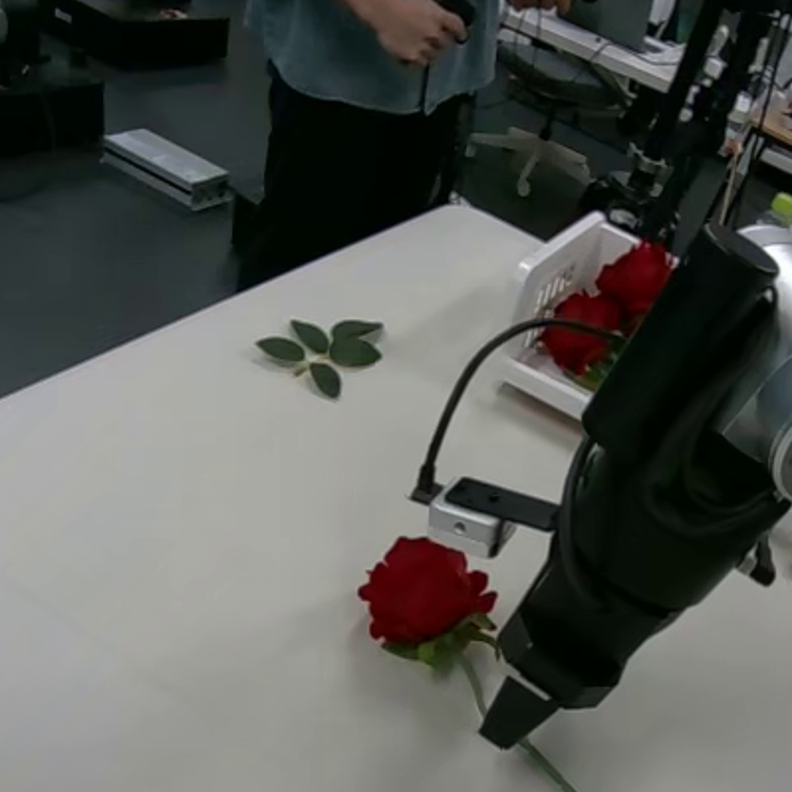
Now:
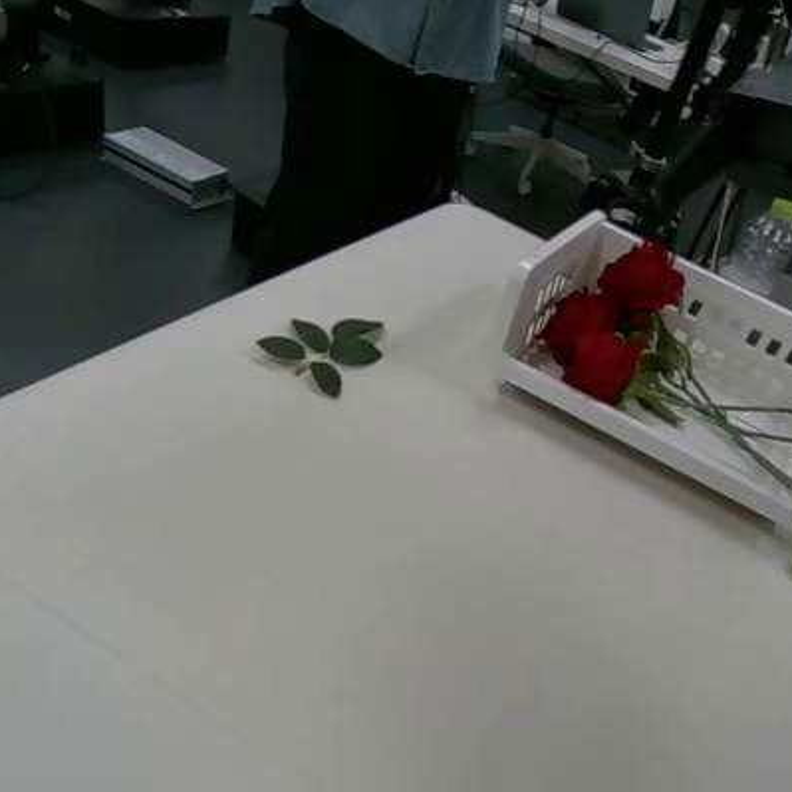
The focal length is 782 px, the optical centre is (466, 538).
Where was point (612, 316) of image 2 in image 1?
[611, 317]
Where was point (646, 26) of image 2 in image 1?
[645, 28]
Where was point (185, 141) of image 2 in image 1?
[185, 143]
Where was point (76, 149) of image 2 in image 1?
[76, 151]
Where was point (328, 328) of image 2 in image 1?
[327, 329]
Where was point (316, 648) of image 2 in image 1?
[315, 648]
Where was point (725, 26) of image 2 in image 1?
[723, 29]
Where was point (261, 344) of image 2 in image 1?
[259, 345]
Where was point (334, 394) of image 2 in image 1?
[333, 394]
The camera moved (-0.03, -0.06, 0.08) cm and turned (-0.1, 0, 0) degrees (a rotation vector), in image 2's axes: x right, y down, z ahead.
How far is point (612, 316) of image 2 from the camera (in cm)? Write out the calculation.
In image 1: (611, 317)
Lens distortion: small
With the camera's turn undone = (611, 317) rotated by (0.1, 0, 0) degrees = (611, 316)
Disparity in x = 611 - 612 = -1 px, too small to triangulate
Estimated depth ≈ 79.8 cm
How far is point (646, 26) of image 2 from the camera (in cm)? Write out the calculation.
In image 1: (645, 28)
Lens distortion: too large to triangulate
Estimated depth ≈ 262.1 cm
